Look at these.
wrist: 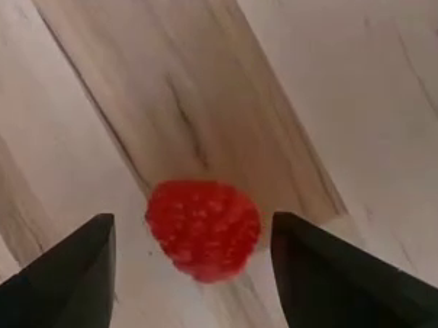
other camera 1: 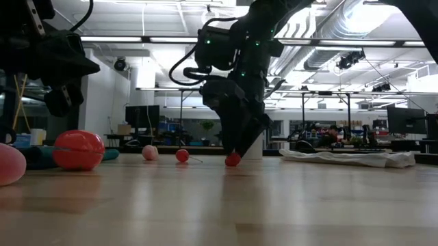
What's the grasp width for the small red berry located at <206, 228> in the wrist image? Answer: 2.7 centimetres
